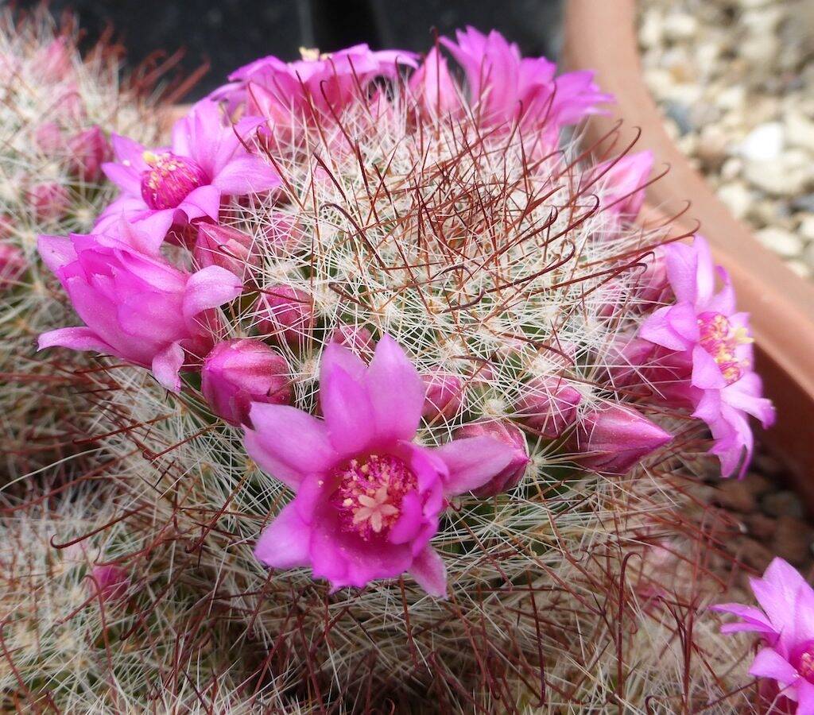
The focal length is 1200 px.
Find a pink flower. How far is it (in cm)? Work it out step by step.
Location: (364, 475)
Opposite edges: (359, 585), (378, 341)
Size in the image = √((378 - 359)² + (585 - 341)²) = 245 px
Actual size ≈ 1.8 cm
Depth = focal length × actual size / size in the image = 1200 × 1.8 / 245 = 8.8 cm
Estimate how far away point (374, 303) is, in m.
0.10
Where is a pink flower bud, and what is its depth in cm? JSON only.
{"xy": [617, 438], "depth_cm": 9.8}
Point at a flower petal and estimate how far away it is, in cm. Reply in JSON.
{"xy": [344, 405], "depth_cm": 8.7}
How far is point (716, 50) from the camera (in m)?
0.20
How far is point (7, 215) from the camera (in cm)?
13.1
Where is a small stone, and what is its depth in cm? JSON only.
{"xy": [781, 241], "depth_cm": 16.7}
